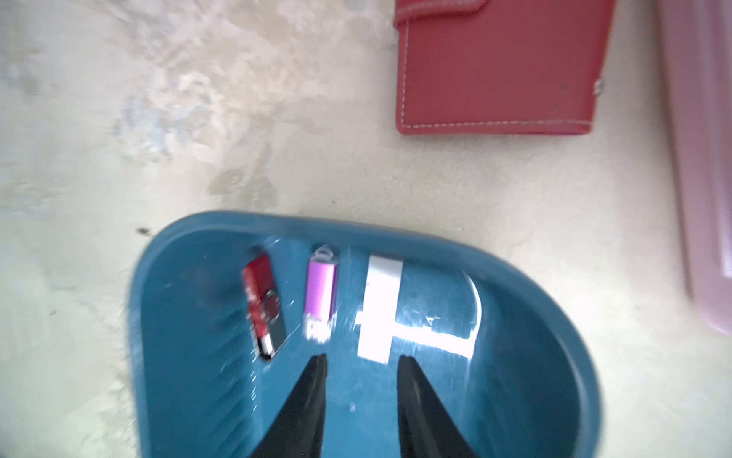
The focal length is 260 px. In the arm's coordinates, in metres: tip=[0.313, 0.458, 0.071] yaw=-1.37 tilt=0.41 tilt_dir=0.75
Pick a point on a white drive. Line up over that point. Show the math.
White drive: at (380, 308)
Where the gripper would land: (384, 310)
Offset right in the picture ≈ -0.002 m
Offset up in the picture ≈ 0.001 m
Picture right, in the arm's axes = (cos(yaw), sin(yaw)) = (cos(-1.37), sin(-1.37)) = (0.199, -0.980)
Picture up, in the arm's axes = (-sin(yaw), cos(yaw)) = (0.980, 0.199)
Move = offset right × picture right + offset up × picture up = -0.002 × (0.199, -0.980) + 0.001 × (0.980, 0.199) = (0.001, 0.002) m
Target = tip + move = (0.313, 0.458) + (0.001, 0.002) = (0.314, 0.460) m
Length of the move = √(0.001² + 0.002²) = 0.002 m
Already lined up (within 0.02 m)? 0.002 < 0.02, so yes
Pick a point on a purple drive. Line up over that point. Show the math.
Purple drive: at (321, 292)
Where the gripper would land: (384, 310)
Offset right in the picture ≈ -0.036 m
Offset up in the picture ≈ 0.009 m
Picture right, in the arm's axes = (cos(yaw), sin(yaw)) = (cos(-1.37), sin(-1.37)) = (0.199, -0.980)
Picture up, in the arm's axes = (-sin(yaw), cos(yaw)) = (0.980, 0.199)
Move = offset right × picture right + offset up × picture up = -0.036 × (0.199, -0.980) + 0.009 × (0.980, 0.199) = (0.002, 0.037) m
Target = tip + move = (0.313, 0.458) + (0.002, 0.037) = (0.315, 0.495) m
Length of the move = √(0.002² + 0.037²) = 0.037 m
Already lined up (within 0.02 m)? 0.037 ≥ 0.02, so no
